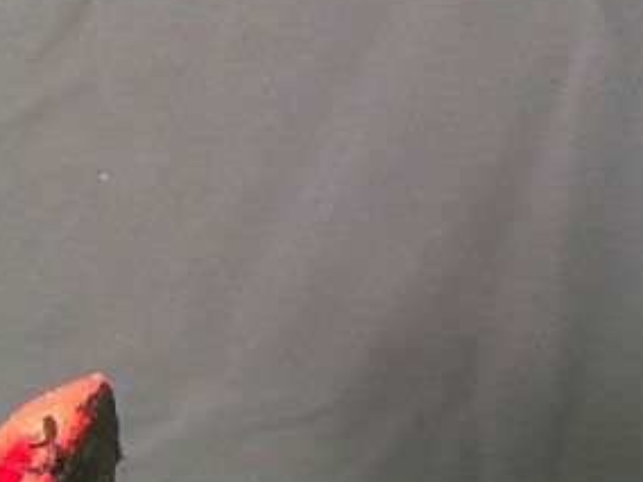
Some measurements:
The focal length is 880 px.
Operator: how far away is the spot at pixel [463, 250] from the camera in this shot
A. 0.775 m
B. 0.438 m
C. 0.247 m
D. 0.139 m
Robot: C.
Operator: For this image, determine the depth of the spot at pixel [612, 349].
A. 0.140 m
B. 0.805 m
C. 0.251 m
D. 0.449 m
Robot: C.
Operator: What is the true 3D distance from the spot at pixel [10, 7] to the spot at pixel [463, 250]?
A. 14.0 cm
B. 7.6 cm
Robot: A.
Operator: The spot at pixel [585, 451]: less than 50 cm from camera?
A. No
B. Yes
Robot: B.
